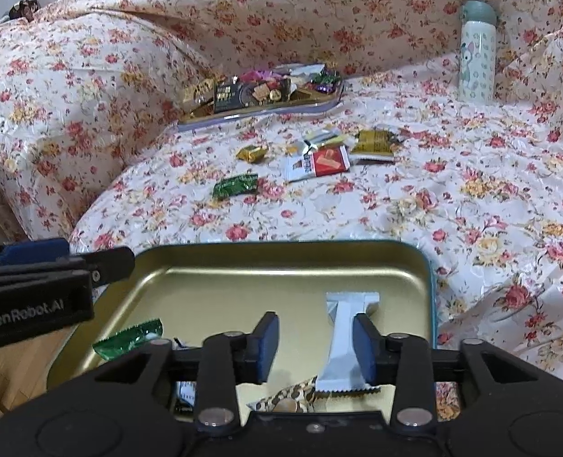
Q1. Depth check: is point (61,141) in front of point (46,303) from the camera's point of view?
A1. no

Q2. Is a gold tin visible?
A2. yes

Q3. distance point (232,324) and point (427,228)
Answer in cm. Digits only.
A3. 19.6

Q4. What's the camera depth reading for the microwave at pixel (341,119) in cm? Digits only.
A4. no microwave in this image

